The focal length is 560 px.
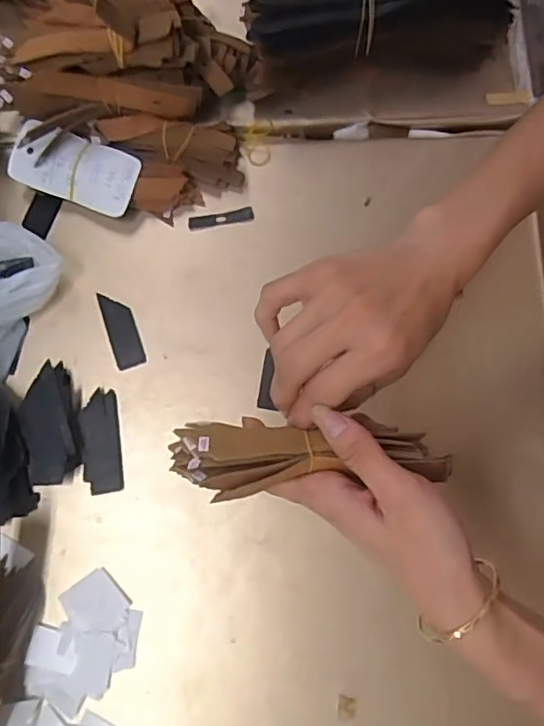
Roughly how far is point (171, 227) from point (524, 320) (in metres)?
0.291

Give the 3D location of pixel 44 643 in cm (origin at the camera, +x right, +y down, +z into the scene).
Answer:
(-15.8, 19.4, 40.3)

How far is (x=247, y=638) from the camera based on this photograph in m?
0.401

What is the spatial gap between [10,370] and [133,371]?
96 mm

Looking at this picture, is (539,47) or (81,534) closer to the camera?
(81,534)

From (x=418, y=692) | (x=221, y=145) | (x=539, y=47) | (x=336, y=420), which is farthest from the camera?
(x=539, y=47)

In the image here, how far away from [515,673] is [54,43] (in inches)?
19.05

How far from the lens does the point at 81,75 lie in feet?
1.350

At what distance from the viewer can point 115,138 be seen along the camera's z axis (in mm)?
446

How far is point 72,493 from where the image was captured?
42.5 cm

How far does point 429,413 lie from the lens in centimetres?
43.5

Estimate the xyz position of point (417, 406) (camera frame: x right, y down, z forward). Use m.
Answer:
(0.114, 0.033, 0.436)

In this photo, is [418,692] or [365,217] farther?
[365,217]

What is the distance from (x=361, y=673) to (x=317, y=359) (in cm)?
24.3

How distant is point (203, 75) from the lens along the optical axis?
447mm

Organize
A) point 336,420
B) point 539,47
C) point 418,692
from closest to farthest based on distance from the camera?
1. point 336,420
2. point 418,692
3. point 539,47

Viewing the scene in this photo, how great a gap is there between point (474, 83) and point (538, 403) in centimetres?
28.1

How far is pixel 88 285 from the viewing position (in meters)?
0.455

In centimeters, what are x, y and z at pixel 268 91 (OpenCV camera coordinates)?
(-0.3, -22.8, 46.5)

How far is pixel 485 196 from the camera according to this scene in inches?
12.78

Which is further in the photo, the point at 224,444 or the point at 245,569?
the point at 245,569

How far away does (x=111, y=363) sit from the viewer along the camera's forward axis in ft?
1.451

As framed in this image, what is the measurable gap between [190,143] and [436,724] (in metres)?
0.459
